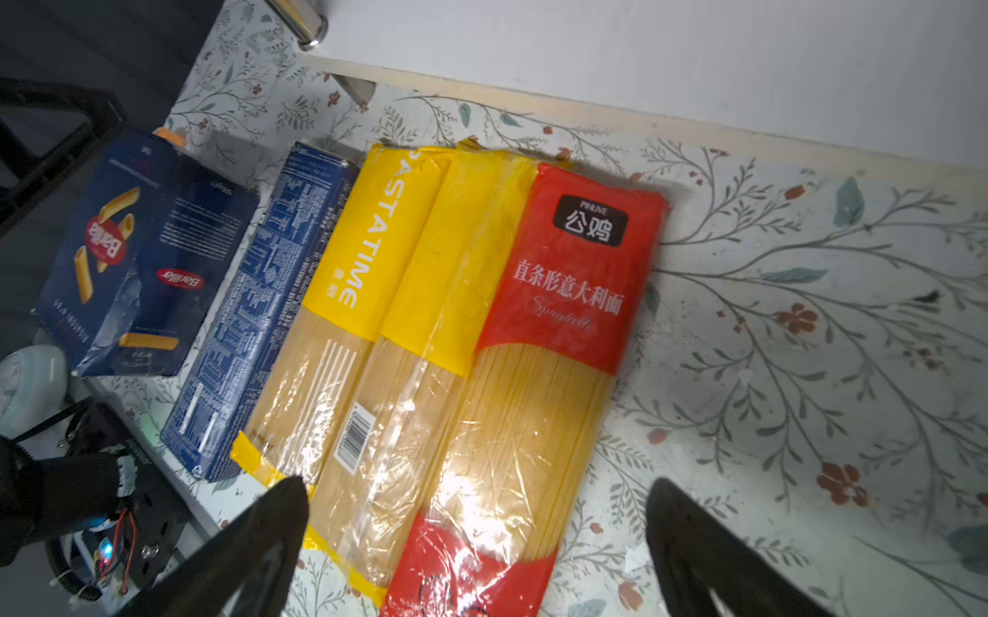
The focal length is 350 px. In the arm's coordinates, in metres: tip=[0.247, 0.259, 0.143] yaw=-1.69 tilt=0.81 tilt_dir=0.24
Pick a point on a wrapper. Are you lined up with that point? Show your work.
Wrapper: pixel (478, 558)
Where the gripper would land, going straight down: (546, 456)
Error right in the image ≈ -0.039 m
Error up in the image ≈ -0.051 m
Image right, in the arm's axes = (cos(yaw), sin(yaw)) = (cos(-1.69), sin(-1.69)) = (-0.119, -0.993)
Image up, in the arm's axes = (-sin(yaw), cos(yaw)) = (0.993, -0.119)
Move = error right × image right + error up × image up = -0.039 × (-0.119, -0.993) + (-0.051) × (0.993, -0.119) = (-0.046, 0.045) m
New position = tip + move = (0.247, 0.259) + (-0.046, 0.045) = (0.201, 0.304) m
Distance to move = √((-0.046)² + 0.045²) = 0.064 m
Lined up (within 0.02 m)? 0.064 ≥ 0.02, so no
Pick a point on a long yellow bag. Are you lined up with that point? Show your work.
Long yellow bag: pixel (386, 446)
Where the gripper would land, going straight down: (546, 456)
Error right in the image ≈ -0.103 m
Error up in the image ≈ 0.000 m
Image right, in the arm's axes = (cos(yaw), sin(yaw)) = (cos(-1.69), sin(-1.69)) = (-0.119, -0.993)
Image up, in the arm's axes = (-sin(yaw), cos(yaw)) = (0.993, -0.119)
Move = error right × image right + error up × image up = -0.103 × (-0.119, -0.993) + 0.000 × (0.993, -0.119) = (0.012, 0.102) m
New position = tip + move = (0.247, 0.259) + (0.012, 0.102) = (0.259, 0.361) m
Distance to move = √(0.012² + 0.102²) = 0.103 m
Lined up (within 0.02 m)? 0.103 ≥ 0.02, so no
